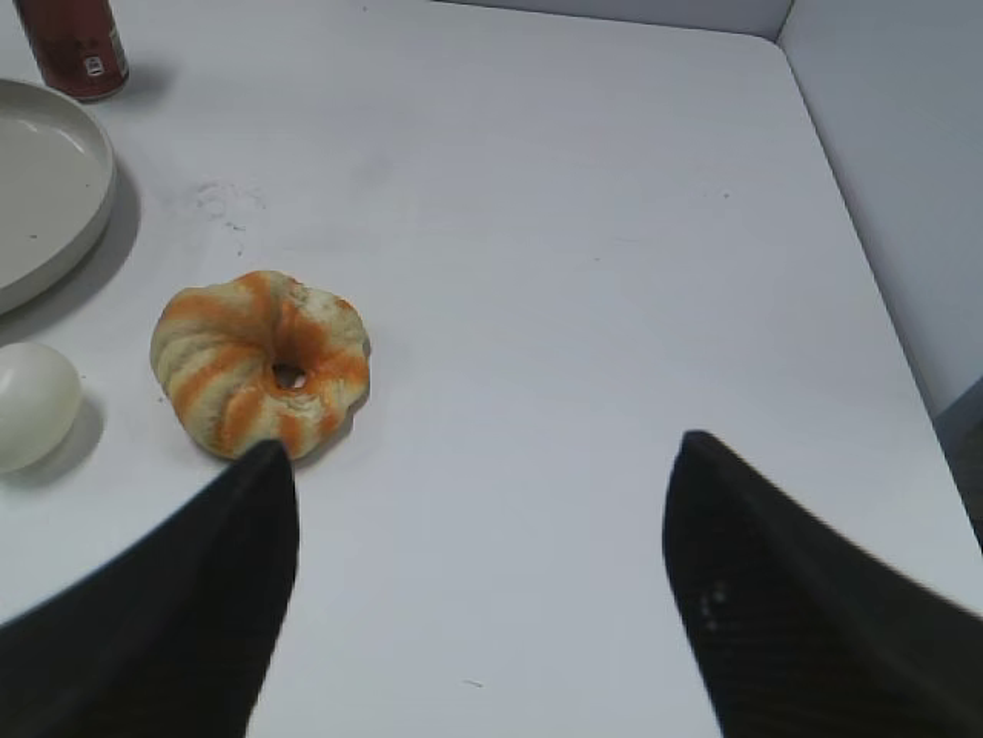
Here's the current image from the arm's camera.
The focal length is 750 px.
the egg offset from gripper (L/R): 20.0 cm to the left
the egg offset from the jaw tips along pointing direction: 20.4 cm
